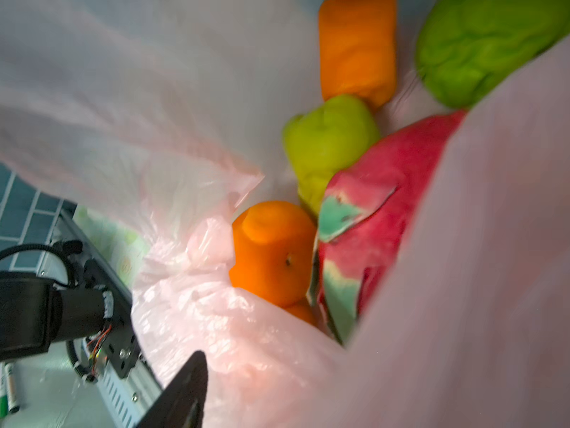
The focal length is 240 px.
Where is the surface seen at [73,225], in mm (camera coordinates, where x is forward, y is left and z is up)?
(466, 432, -23)

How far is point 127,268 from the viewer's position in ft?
1.129

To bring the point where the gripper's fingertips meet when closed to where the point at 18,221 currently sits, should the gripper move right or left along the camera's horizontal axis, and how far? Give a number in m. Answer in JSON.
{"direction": "left", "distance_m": 0.536}

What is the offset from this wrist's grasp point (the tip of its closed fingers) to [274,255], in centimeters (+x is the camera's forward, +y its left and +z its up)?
(7.6, 0.2, 2.7)

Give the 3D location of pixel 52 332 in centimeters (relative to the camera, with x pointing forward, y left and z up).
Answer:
(25.6, 26.8, -12.7)

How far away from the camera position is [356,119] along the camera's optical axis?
156 millimetres

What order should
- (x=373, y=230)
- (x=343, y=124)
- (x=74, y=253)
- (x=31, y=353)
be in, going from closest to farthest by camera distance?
(x=373, y=230), (x=343, y=124), (x=31, y=353), (x=74, y=253)

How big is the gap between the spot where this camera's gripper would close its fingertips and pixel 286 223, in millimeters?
95

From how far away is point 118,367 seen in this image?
0.295 metres

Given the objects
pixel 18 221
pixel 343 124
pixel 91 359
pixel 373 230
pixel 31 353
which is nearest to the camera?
pixel 373 230

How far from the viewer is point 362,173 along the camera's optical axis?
0.120m

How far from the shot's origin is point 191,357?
3.28 inches

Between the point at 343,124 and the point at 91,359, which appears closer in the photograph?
the point at 343,124

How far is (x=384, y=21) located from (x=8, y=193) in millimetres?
662

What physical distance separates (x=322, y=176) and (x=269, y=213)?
0.045 m

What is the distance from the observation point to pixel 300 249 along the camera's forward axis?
0.575 feet

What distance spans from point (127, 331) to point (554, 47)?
0.430 meters

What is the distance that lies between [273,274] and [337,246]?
63mm

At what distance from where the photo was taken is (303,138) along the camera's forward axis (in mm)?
165

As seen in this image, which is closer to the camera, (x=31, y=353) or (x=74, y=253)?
(x=31, y=353)

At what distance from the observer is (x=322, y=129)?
0.157 meters

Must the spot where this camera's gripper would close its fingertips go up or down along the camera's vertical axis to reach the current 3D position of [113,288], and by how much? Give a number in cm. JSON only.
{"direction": "down", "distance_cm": 4.8}

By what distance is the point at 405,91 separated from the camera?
200mm

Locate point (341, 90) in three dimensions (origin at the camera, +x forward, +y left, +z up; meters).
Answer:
(0.167, -0.037, 0.077)

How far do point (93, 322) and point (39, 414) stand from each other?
29.0cm

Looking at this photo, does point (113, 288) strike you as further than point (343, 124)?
Yes

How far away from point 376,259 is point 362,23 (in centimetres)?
13.7
